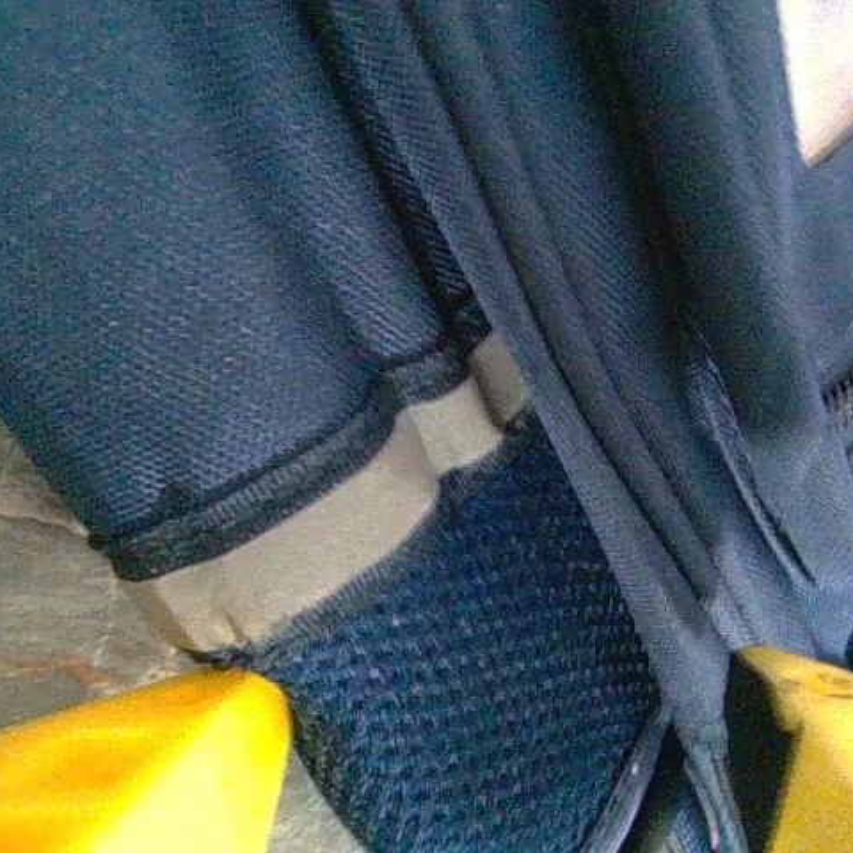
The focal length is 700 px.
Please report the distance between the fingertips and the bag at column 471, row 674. about 6 millimetres
